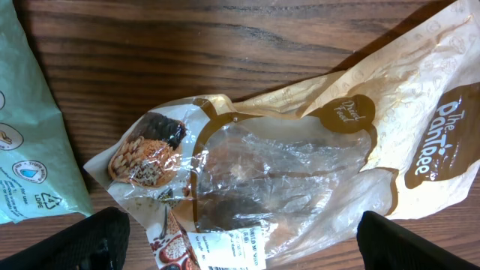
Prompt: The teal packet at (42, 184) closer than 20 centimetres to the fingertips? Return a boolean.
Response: True

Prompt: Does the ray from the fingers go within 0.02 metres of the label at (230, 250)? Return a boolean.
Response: False

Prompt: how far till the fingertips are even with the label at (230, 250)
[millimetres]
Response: 16

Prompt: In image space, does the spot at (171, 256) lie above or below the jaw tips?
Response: Below

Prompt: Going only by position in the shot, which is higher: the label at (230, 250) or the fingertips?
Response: The fingertips

